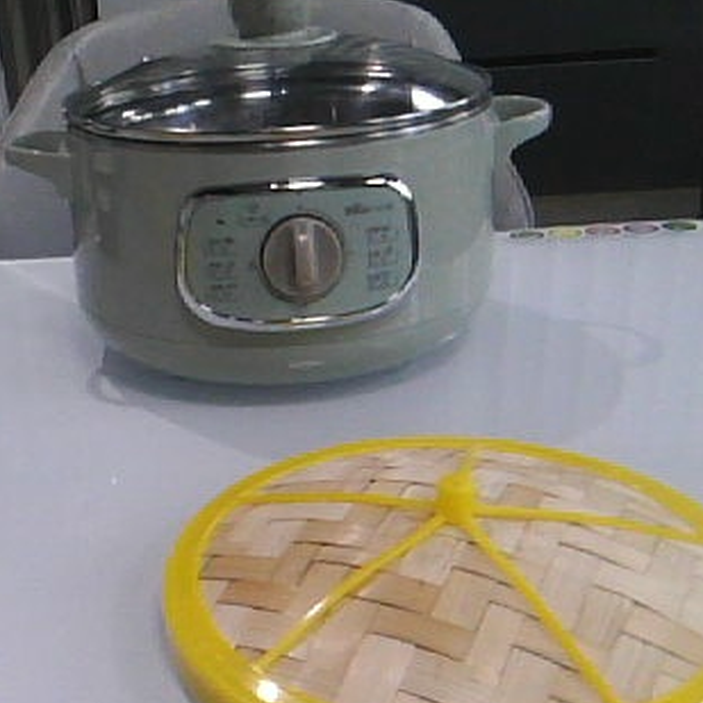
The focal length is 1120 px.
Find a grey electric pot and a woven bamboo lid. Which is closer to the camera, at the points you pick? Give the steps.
Grey electric pot: pixel (276, 192), depth ~ 53.9 cm
Woven bamboo lid: pixel (556, 624), depth ~ 36.9 cm
Compare the depths: 36.9 < 53.9
Answer: woven bamboo lid
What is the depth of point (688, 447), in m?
0.542
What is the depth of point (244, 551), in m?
0.430
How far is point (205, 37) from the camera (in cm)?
98.9
